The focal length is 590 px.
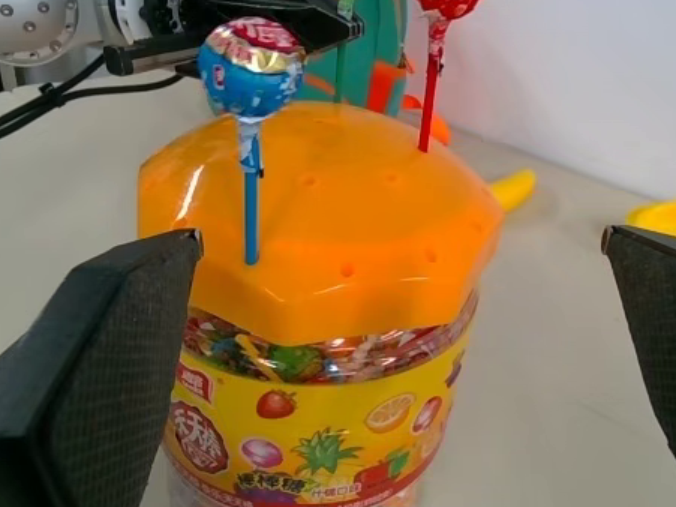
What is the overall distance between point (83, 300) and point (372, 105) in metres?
0.656

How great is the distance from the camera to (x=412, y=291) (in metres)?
0.202

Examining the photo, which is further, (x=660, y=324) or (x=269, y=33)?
(x=269, y=33)

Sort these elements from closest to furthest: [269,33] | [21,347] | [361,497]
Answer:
[21,347] < [269,33] < [361,497]

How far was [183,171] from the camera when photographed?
23.0 cm

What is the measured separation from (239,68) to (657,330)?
0.128 meters

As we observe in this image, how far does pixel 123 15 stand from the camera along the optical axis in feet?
0.971

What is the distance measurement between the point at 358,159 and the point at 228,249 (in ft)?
0.207

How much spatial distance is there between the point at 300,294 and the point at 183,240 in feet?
0.303

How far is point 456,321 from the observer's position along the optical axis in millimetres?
228

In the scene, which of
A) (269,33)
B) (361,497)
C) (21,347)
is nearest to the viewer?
(21,347)

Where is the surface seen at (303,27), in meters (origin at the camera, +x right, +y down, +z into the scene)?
(-0.016, -0.101, 0.257)

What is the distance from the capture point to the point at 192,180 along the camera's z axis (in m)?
0.224

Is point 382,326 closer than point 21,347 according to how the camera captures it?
No

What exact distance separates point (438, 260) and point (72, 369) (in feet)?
0.514

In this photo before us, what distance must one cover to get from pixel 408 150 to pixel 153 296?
178mm

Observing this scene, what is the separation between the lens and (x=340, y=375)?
0.701 feet

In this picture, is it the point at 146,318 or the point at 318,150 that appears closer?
the point at 146,318

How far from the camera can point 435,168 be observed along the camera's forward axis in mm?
243

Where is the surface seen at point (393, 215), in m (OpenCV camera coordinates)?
(0.019, -0.014, 0.210)

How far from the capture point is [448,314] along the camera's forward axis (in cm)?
21.5

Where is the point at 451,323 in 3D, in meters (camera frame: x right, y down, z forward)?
(0.043, 0.026, 0.224)

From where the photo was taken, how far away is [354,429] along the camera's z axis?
0.228 meters
